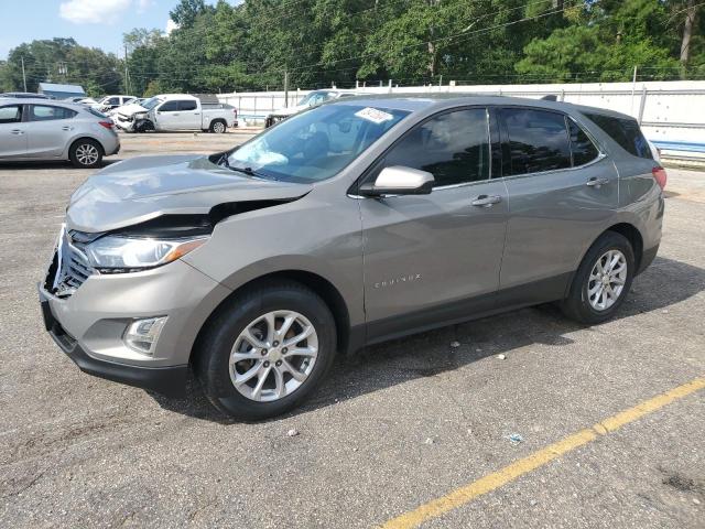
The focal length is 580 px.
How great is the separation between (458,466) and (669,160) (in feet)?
66.6

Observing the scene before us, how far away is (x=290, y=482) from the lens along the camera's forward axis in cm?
276

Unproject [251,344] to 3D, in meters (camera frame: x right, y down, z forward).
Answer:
(-0.54, 0.42, 3.11)

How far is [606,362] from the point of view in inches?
163

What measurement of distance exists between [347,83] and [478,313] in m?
59.0

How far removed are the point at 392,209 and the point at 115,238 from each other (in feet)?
5.00

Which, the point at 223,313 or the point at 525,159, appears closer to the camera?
the point at 223,313

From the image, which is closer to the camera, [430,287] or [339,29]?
[430,287]

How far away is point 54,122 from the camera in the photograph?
1239 centimetres

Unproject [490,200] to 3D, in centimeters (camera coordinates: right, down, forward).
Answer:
(91, -43, 386)

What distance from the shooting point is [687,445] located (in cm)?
315

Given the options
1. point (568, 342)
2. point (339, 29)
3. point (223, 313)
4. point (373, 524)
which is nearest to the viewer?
point (373, 524)

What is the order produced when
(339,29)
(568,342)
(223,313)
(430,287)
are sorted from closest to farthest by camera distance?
(223,313), (430,287), (568,342), (339,29)

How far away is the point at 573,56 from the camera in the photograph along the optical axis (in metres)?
37.5

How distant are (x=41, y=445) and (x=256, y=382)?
1105 mm

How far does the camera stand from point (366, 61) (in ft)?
182

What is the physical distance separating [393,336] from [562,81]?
37710mm

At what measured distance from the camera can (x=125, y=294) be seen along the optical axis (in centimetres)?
281

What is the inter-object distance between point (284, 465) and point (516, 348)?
2.15 m

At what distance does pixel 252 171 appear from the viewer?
3.78 metres

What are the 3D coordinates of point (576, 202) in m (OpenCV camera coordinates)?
(1.67, -0.46, 4.35)

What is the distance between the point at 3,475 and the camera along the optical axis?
8.93ft

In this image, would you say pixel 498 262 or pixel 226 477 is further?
pixel 498 262
